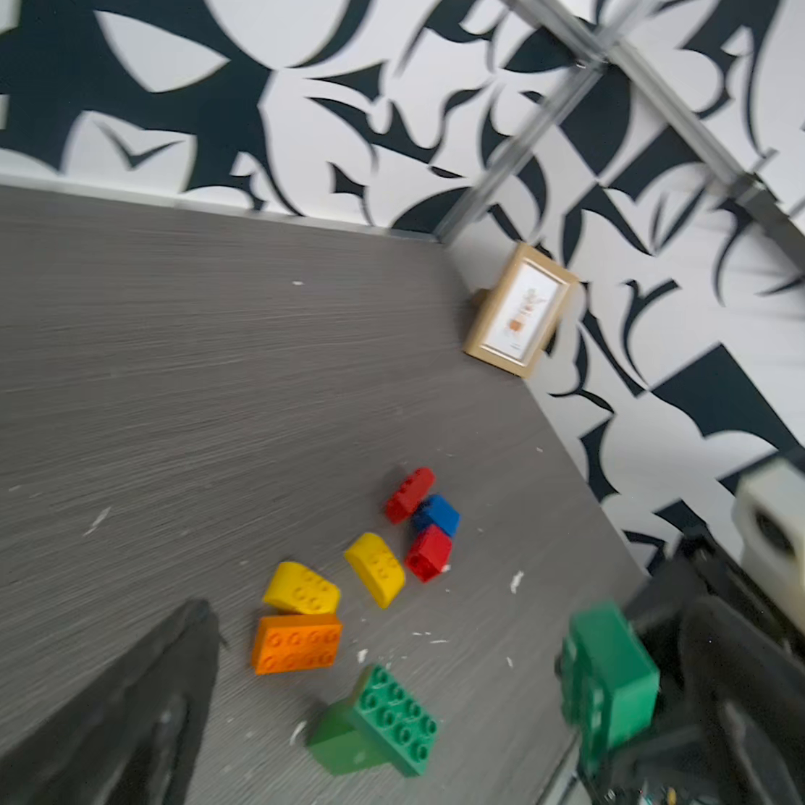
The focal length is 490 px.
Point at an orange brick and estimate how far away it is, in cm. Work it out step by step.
Location: (295, 640)
Opposite edges: (255, 646), (339, 640)
Apparent span = sqrt((339 - 255)^2 + (646 - 640)^2) = 84 px
Physical span ≈ 6.5 cm
Distance = focal length * physical span / apparent span = 490 * 6.5 / 84 = 37.9 cm
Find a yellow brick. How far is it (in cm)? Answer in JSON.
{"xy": [373, 562], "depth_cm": 46.9}
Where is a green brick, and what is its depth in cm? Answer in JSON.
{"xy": [609, 676], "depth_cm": 17.4}
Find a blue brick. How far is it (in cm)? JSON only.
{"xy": [436, 510], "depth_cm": 54.0}
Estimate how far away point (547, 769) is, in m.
0.487
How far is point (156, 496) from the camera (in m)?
0.402
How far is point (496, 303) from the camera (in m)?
0.810
